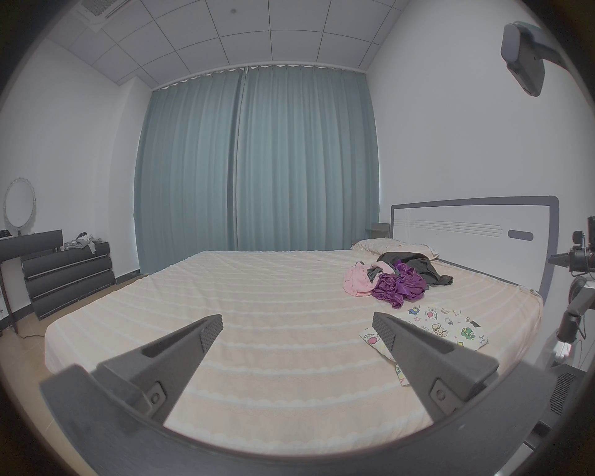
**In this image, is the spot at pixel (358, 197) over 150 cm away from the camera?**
yes

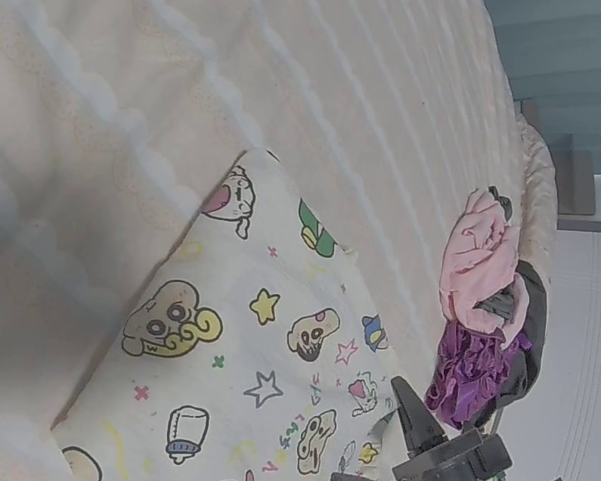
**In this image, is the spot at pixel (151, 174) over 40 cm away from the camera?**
no

